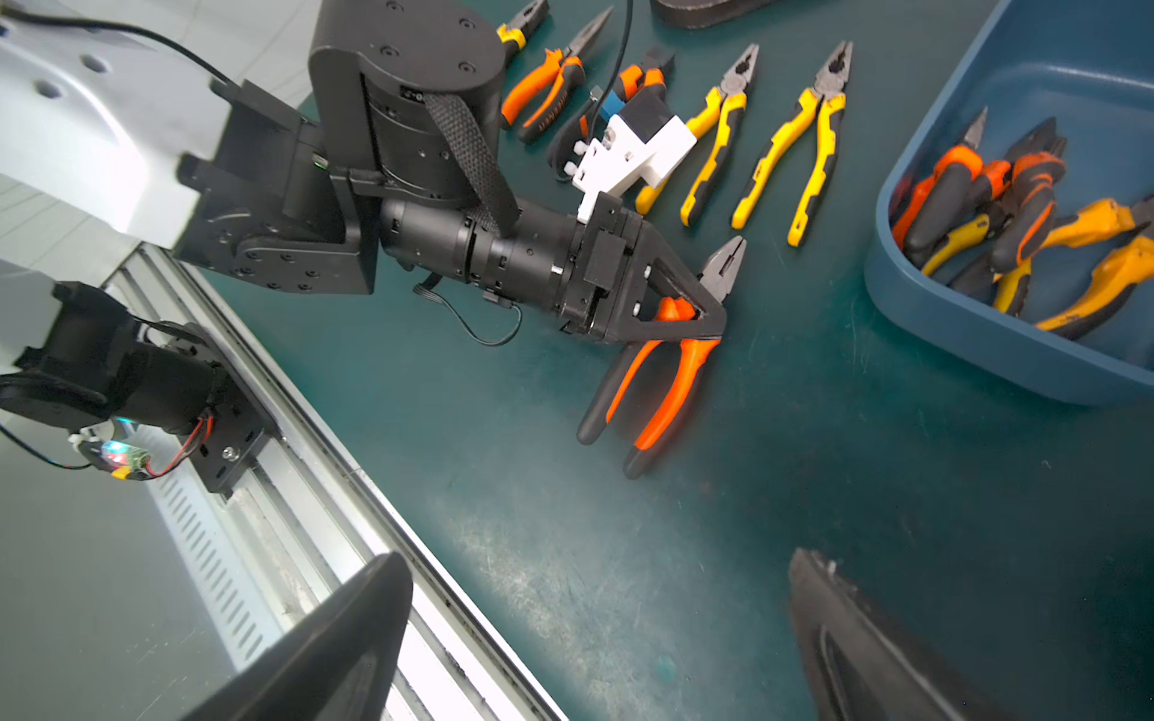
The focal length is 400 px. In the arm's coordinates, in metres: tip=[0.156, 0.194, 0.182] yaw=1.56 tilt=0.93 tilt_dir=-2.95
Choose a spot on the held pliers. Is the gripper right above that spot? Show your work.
Held pliers: pixel (688, 383)
Where the gripper would land: (661, 567)
Offset right in the picture ≈ 0.027 m
Offset up in the picture ≈ 0.101 m
Picture right, in the arm's axes = (cos(yaw), sin(yaw)) = (cos(1.56), sin(1.56)) = (0.011, 1.000)
Picture up, in the arm's axes = (-sin(yaw), cos(yaw)) = (-1.000, 0.011)
Move = offset right × picture right + offset up × picture up = 0.027 × (0.011, 1.000) + 0.101 × (-1.000, 0.011) = (-0.101, 0.028) m
Goal = tip + move = (0.156, 0.194) + (-0.101, 0.028) = (0.055, 0.222) m
Length of the move = √((-0.101)² + 0.028²) = 0.105 m
Lined up (within 0.02 m)? 0.105 ≥ 0.02, so no
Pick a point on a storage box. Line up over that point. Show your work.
Storage box: pixel (974, 337)
Where the gripper would land: (661, 567)
Offset right in the picture ≈ 0.171 m
Offset up in the picture ≈ 0.103 m
Picture right, in the arm's axes = (cos(yaw), sin(yaw)) = (cos(1.56), sin(1.56)) = (0.011, 1.000)
Picture up, in the arm's axes = (-sin(yaw), cos(yaw)) = (-1.000, 0.011)
Move = offset right × picture right + offset up × picture up = 0.171 × (0.011, 1.000) + 0.103 × (-1.000, 0.011) = (-0.101, 0.172) m
Goal = tip + move = (0.156, 0.194) + (-0.101, 0.172) = (0.055, 0.366) m
Length of the move = √((-0.101)² + 0.172²) = 0.199 m
Lined up before moving (within 0.02 m)? 0.199 ≥ 0.02, so no
